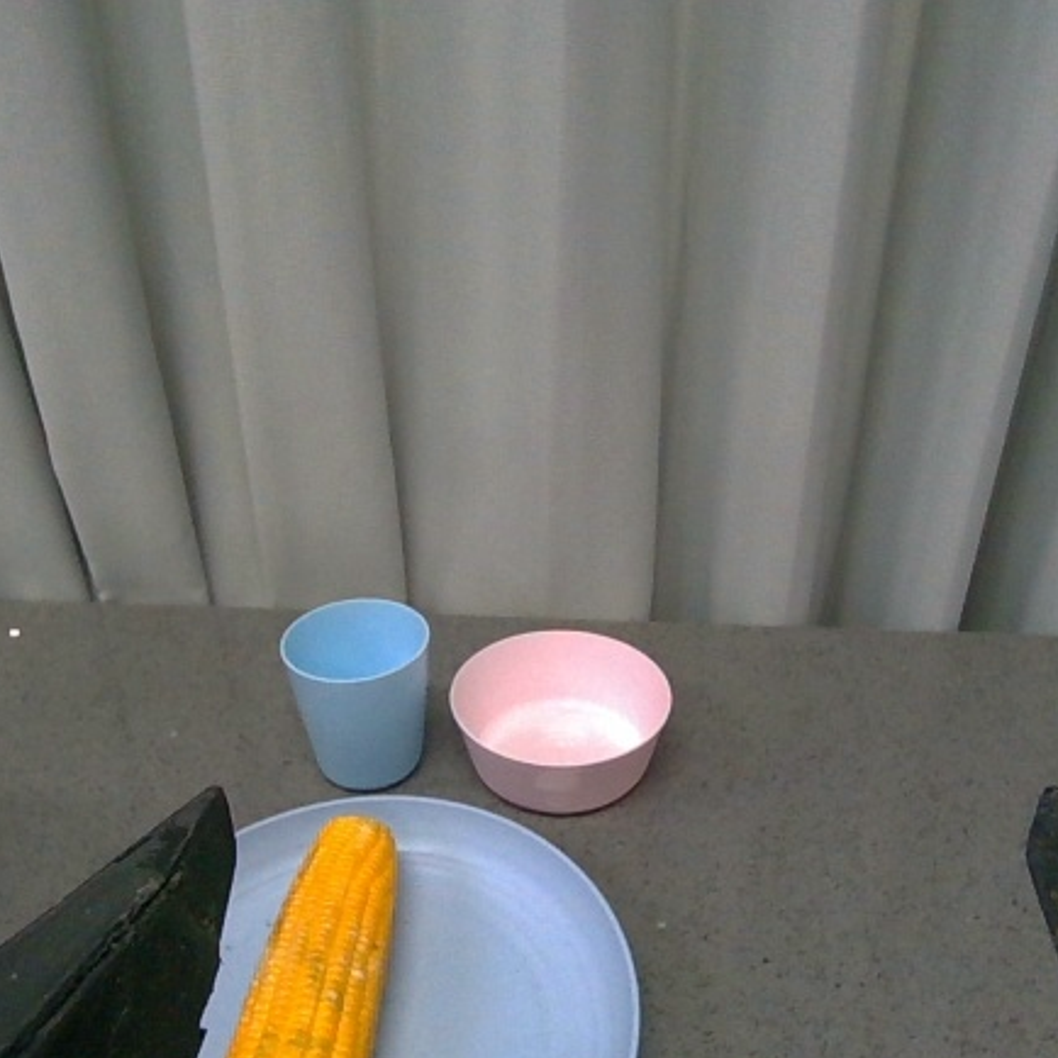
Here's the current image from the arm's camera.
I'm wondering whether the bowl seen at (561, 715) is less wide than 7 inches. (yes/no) yes
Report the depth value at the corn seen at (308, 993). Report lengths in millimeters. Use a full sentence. The distance between the lens and the corn seen at (308, 993) is 358 millimeters.
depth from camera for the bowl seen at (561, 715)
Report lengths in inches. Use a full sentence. The camera sees the bowl seen at (561, 715) at a depth of 22.8 inches.
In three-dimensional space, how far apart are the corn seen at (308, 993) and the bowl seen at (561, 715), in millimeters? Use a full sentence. The corn seen at (308, 993) and the bowl seen at (561, 715) sit about 254 millimeters from each other.
